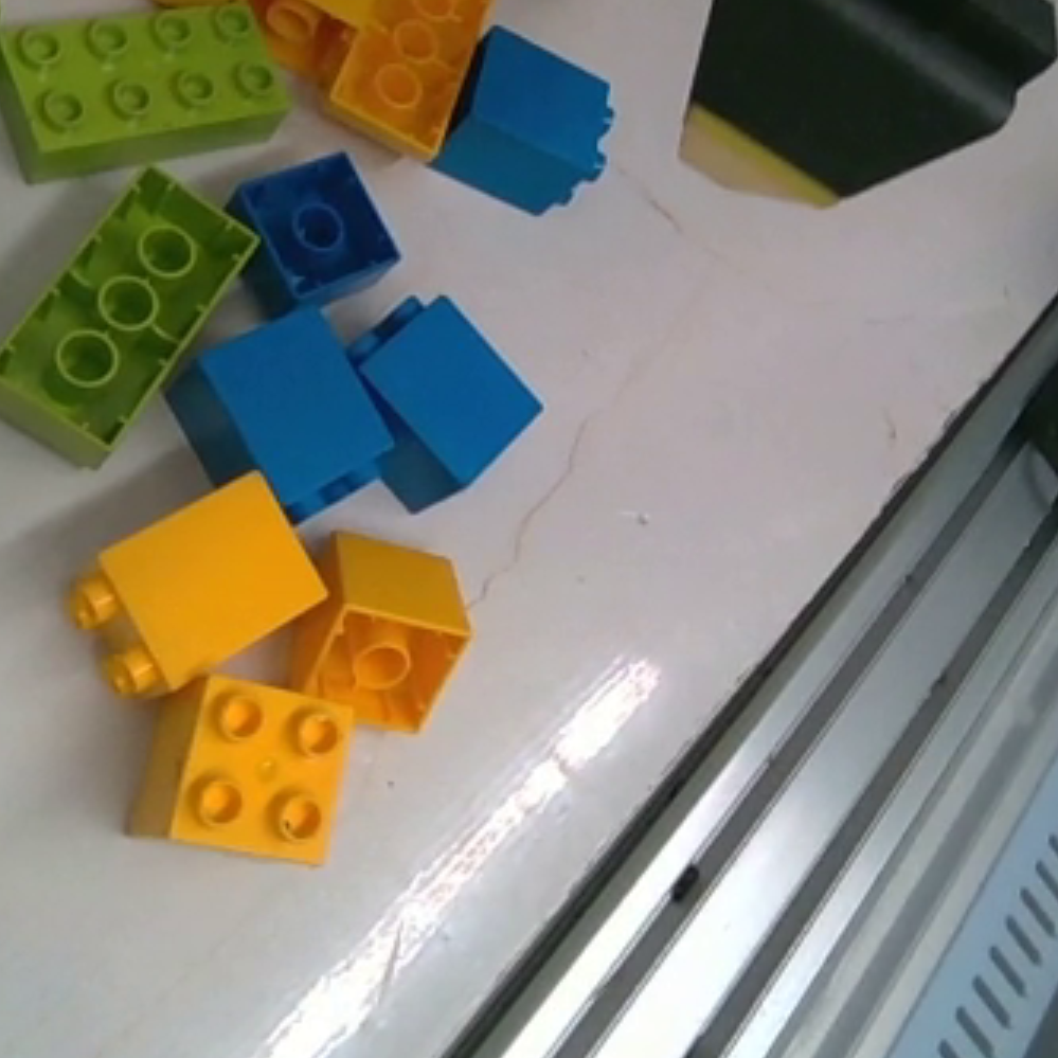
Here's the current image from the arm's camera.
- the long green lego at (119,319) span across (mm): 32
- length (the long green lego at (119,319)) (mm): 66
- the small blue brick at (535,119) width (mm): 42
- the long green lego at (119,319) depth from viewpoint (mm): 283
